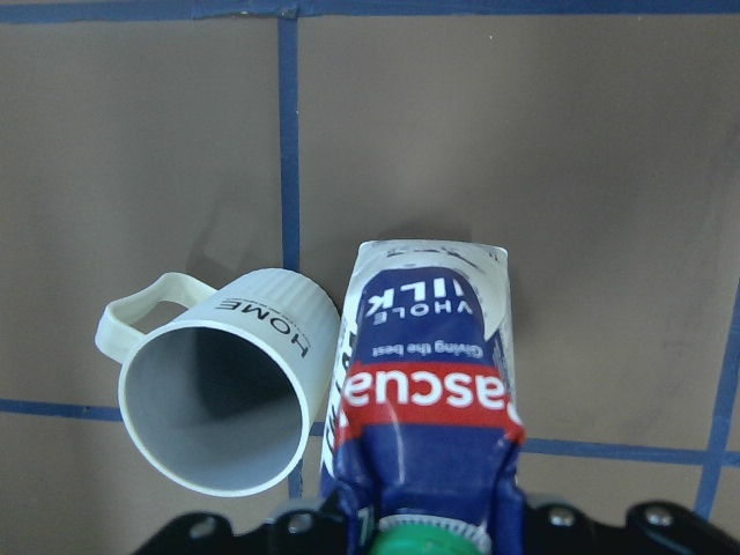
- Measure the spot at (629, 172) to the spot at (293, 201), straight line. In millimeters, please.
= 175
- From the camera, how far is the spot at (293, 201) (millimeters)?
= 296
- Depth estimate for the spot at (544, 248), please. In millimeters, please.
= 286
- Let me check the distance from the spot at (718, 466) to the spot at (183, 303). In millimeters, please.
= 320
